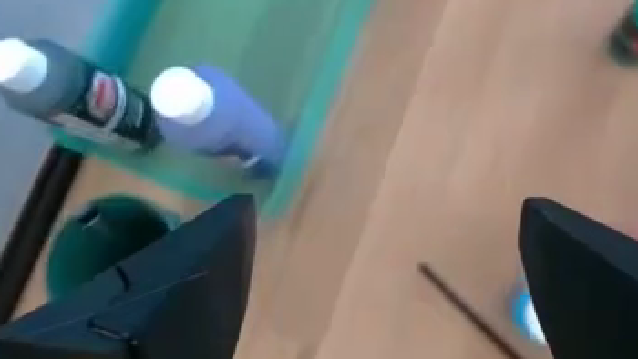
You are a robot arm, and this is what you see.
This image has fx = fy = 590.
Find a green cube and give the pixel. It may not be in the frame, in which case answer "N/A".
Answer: N/A
